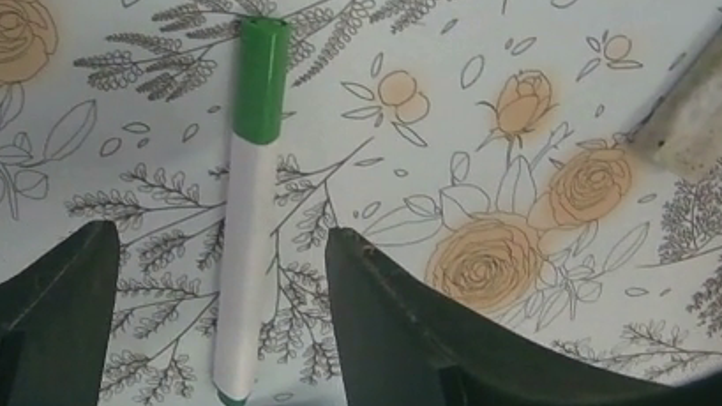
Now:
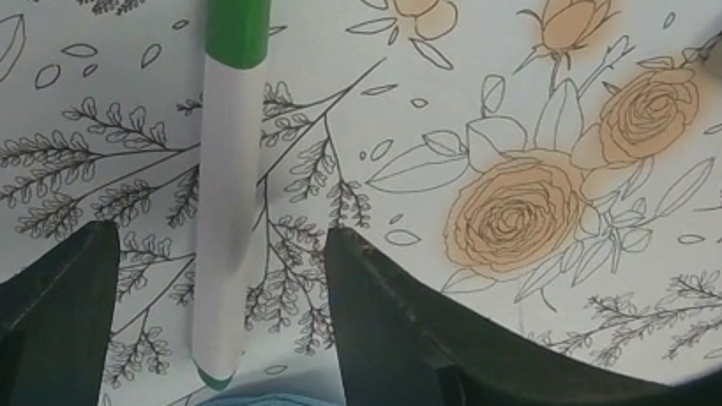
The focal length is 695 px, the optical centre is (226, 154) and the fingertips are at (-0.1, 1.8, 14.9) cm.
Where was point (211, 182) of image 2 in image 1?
[233, 232]
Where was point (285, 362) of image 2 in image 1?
[291, 390]
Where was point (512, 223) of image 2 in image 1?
[482, 273]
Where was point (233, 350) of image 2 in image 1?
[248, 375]
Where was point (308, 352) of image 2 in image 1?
[310, 381]
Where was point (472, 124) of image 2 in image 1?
[444, 190]
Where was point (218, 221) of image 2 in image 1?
[237, 264]
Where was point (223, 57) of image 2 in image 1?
[246, 134]
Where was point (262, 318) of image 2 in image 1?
[272, 350]
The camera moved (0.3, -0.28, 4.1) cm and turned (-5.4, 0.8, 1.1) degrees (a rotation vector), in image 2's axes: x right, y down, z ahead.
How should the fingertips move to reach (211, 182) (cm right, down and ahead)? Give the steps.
In image 1: (233, 232)
Lens distortion: small
Corrected for the turn = (233, 232) rotated by (5.4, -0.8, -1.1) degrees = (224, 166)
Parallax in y = 166 - 182 = -16 px
Pixels from centre = 166 - 154 = 12 px
Depth = (focal length * move down - pixels from centre * move ahead) / parallax = (695 * (-0.28) - 12 * 4.1) / (-16) = (-194.6 - 49.2) / (-16) = -243.8 / (-16) = 15.2 cm
Right of the camera = (x - centre x) * depth / focal length = (211 - 226) * 15.2 / 695 = -0.3 cm
Down from the camera = (y - centre y) * depth / focal length = (182 - 154) * 15.2 / 695 = 0.6 cm
Offset = (right, down, depth) - fingertips = (-0.3, 0.6, 15.2) - (-0.1, 1.8, 14.9) = (-0.2, -1.2, 0.3) cm
Between the fingers? maybe
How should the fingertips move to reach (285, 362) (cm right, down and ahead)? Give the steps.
In image 1: (291, 390)
Lens distortion: small
Corrected for the turn = (291, 390) rotated by (5.4, -0.8, -1.1) degrees = (283, 318)
Parallax in y = 318 - 362 = -44 px
Pixels from centre = 318 - 154 = 164 px
Depth = (focal length * move down - pixels from centre * move ahead) / parallax = (695 * (-0.28) - 164 * 4.1) / (-44) = (-194.6 - 672.4) / (-44) = -867 / (-44) = 19.7 cm
Right of the camera = (x - centre x) * depth / focal length = (285 - 226) * 19.7 / 695 = 1.7 cm
Down from the camera = (y - centre y) * depth / focal length = (362 - 154) * 19.7 / 695 = 5.9 cm
Offset = (right, down, depth) - fingertips = (1.7, 5.9, 19.7) - (-0.1, 1.8, 14.9) = (1.8, 4.1, 4.8) cm
Between the fingers? no
